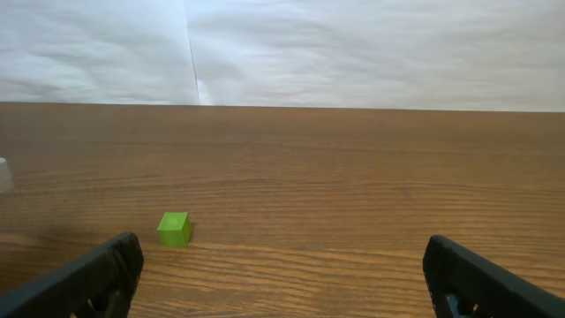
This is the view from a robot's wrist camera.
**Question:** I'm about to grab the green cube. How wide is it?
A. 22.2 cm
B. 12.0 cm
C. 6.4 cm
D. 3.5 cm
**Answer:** D

